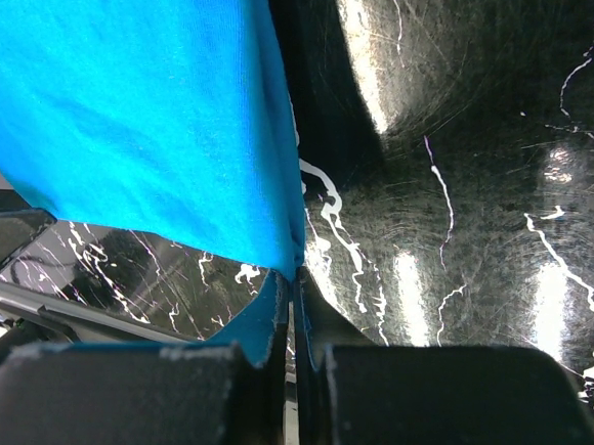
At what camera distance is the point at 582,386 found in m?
0.151

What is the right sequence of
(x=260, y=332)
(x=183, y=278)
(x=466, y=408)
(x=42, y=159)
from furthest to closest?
(x=183, y=278) → (x=42, y=159) → (x=260, y=332) → (x=466, y=408)

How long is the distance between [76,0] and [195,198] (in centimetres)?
8.4

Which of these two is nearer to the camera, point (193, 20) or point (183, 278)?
point (193, 20)

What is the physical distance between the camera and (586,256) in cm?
12.1

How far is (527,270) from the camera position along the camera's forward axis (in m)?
0.134

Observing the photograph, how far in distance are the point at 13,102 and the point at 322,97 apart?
0.167 meters

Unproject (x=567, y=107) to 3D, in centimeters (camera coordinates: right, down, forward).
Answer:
(6.9, -2.9, 10.1)

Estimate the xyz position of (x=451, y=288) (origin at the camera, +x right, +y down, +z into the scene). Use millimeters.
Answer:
(59, 26, 154)

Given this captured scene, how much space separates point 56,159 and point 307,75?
0.510 feet

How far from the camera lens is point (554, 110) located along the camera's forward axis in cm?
10.3

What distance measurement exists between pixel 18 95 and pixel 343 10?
17.2 centimetres

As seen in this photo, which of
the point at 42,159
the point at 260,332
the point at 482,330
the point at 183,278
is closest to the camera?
the point at 260,332

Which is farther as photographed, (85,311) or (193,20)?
(85,311)

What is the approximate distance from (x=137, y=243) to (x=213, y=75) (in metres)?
0.160

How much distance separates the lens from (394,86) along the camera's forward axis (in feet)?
0.392

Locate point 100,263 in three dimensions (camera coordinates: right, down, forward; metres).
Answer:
(-0.150, 0.031, 0.304)

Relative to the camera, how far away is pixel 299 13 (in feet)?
0.394

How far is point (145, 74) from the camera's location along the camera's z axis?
0.483 feet

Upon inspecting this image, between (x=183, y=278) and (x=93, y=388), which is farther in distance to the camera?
(x=183, y=278)

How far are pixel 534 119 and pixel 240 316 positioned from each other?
9.3 centimetres

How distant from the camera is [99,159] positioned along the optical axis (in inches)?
7.60

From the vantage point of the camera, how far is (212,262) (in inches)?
8.89
